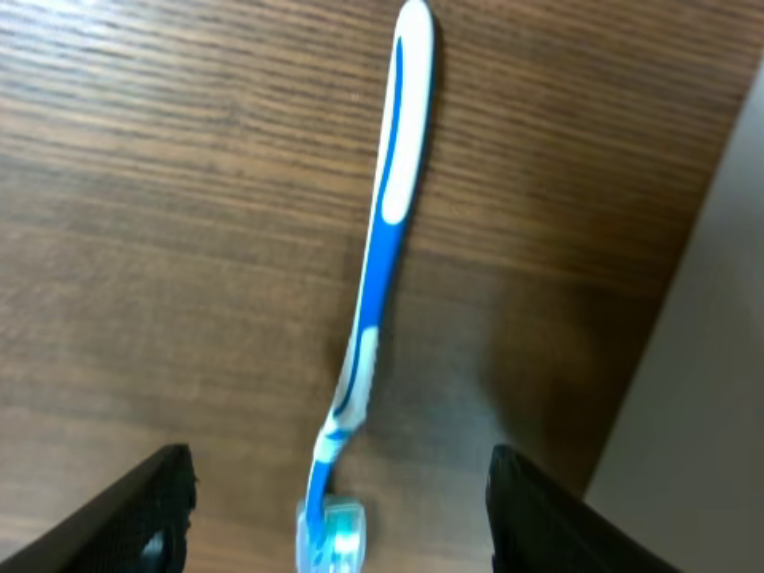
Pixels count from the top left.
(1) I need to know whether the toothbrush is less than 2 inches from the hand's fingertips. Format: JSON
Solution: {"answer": false}
